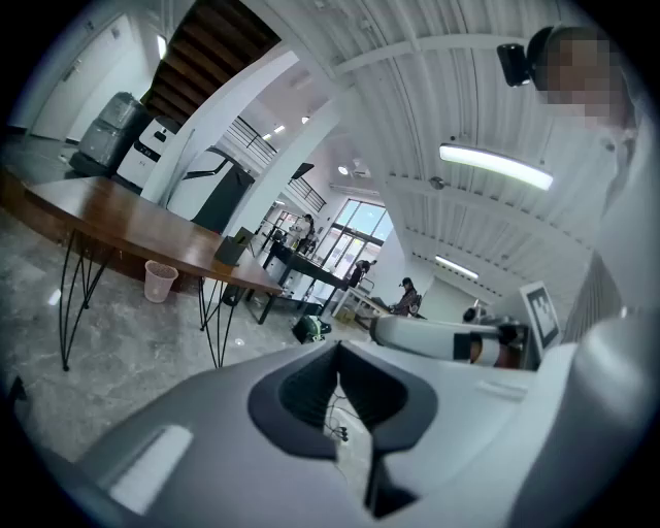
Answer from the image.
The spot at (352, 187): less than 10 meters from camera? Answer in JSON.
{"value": true}
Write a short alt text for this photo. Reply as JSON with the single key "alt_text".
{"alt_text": "Tilted fisheye view of a bright indoor workspace with a wooden table, a staircase and several people"}
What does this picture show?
A tilted fisheye view of a large indoor workspace, with a wooden table on thin metal legs, people in the background and a person with a blurred face at the upper right.
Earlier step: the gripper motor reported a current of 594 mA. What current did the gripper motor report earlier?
594 mA
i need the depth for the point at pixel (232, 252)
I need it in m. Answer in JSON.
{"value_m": 0.57}
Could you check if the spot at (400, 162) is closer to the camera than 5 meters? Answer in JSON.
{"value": true}
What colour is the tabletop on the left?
Brown
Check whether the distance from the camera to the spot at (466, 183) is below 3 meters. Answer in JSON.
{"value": true}
